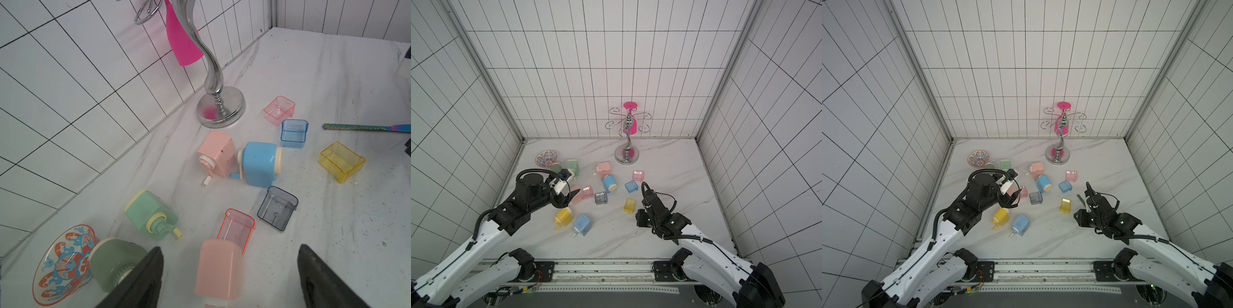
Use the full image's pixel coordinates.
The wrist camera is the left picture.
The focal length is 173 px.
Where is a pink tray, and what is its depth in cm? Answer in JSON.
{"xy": [236, 229], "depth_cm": 32.0}
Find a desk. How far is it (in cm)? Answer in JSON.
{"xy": [368, 213], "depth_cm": 28.5}
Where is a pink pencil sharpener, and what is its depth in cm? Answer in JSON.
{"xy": [219, 266], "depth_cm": 22.5}
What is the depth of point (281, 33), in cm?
67.1
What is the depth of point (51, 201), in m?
0.457
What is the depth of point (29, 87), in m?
0.350
